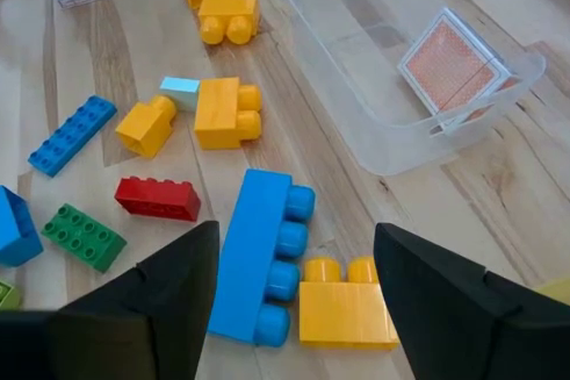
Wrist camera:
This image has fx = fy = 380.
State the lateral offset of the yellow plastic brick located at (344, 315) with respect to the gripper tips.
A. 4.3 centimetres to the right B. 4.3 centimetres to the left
A
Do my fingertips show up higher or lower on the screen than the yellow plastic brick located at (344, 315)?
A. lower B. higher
B
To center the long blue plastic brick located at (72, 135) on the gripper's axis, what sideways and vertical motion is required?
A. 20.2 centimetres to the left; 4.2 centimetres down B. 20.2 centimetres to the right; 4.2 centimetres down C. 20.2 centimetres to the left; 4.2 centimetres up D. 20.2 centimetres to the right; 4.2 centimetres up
A
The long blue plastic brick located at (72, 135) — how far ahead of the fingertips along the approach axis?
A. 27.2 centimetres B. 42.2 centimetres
A
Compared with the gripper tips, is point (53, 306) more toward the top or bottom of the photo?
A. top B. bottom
B
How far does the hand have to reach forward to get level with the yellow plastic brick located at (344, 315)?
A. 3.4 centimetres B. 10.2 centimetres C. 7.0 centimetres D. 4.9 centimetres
B
